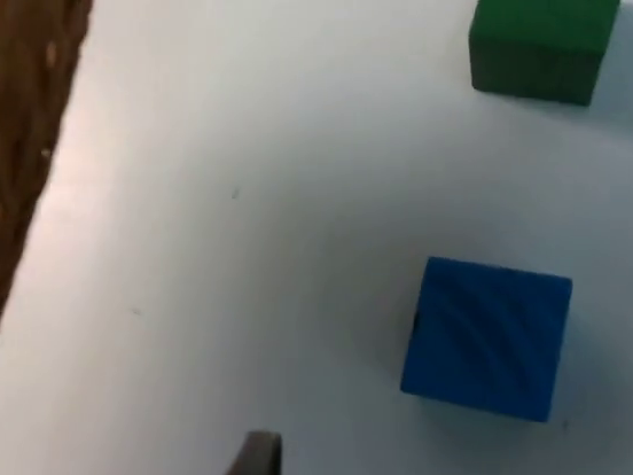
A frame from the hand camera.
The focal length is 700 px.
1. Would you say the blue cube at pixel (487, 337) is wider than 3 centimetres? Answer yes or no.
yes
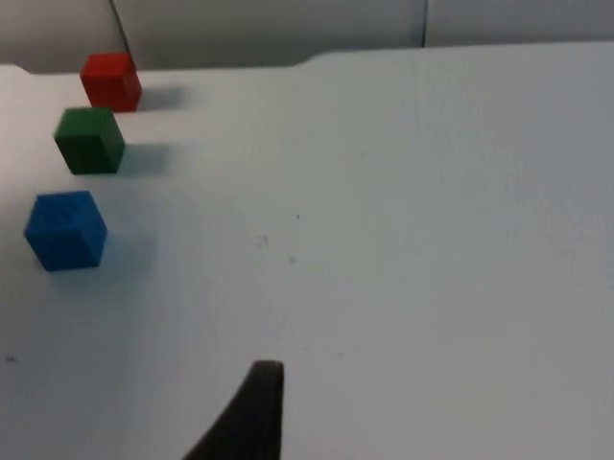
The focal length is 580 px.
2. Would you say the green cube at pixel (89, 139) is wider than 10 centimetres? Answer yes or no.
no
